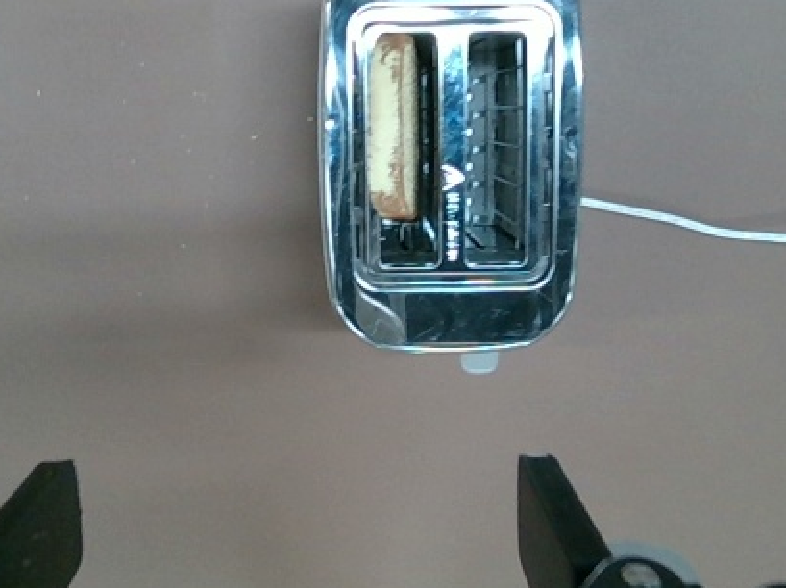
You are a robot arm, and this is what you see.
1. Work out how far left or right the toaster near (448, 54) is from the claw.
Right 7.1 centimeters.
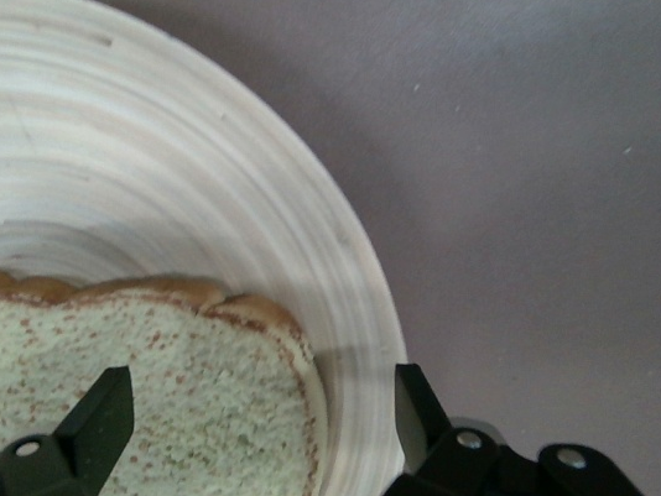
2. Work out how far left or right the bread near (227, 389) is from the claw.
Left 1.5 centimeters.
